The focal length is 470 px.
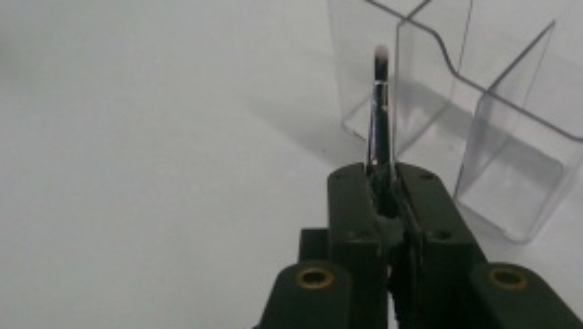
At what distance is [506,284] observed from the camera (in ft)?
0.220

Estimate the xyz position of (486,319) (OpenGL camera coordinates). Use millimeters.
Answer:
(27, -21, -62)

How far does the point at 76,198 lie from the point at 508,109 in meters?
0.239

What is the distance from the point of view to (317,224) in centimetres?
25.1

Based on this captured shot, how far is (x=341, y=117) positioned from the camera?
0.939 feet

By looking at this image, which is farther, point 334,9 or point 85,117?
point 85,117

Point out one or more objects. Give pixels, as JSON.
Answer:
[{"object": "brush", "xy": [380, 113]}]

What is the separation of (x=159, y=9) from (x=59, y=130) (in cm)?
12.4

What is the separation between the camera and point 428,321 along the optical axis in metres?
0.075

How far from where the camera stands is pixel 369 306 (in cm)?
7.8

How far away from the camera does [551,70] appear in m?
0.219

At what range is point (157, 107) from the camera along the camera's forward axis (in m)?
0.318

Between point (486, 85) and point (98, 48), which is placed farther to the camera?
point (98, 48)

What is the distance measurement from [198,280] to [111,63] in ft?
0.609

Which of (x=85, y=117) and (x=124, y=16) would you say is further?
(x=124, y=16)

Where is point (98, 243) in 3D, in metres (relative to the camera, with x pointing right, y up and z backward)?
(-0.104, -0.044, -0.266)

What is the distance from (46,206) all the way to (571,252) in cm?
28.8

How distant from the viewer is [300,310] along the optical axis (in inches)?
2.51
